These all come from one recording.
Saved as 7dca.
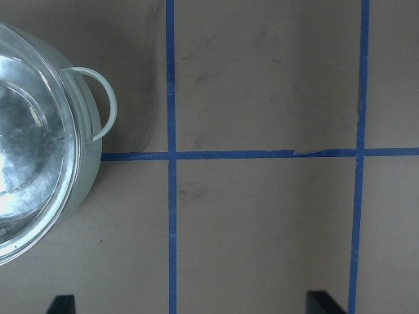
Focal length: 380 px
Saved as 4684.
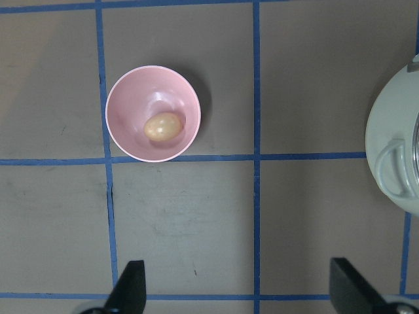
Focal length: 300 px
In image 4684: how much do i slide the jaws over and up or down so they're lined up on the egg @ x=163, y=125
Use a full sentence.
For a straight-on approach to the egg @ x=163, y=125, shift the end effector 8.4 cm to the left and 7.4 cm up.
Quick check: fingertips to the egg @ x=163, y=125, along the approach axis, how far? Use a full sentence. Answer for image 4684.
The egg @ x=163, y=125 lies ahead of the gripper tips, along the gripper axis, by 29.9 cm.
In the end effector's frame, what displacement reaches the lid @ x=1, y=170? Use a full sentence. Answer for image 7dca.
To bring the fingertips to the lid @ x=1, y=170, the gripper must move 17.6 cm to the left, 2.7 cm up and 23.5 cm forward.
